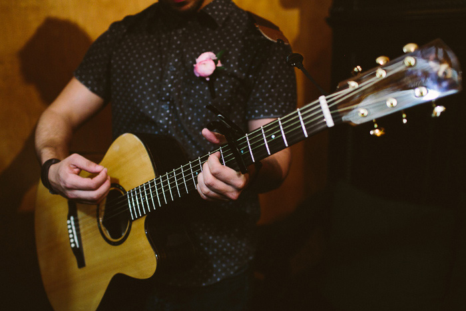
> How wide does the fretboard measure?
48 millimeters
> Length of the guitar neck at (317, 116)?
546 millimeters
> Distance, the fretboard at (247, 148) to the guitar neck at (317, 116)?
155 millimeters
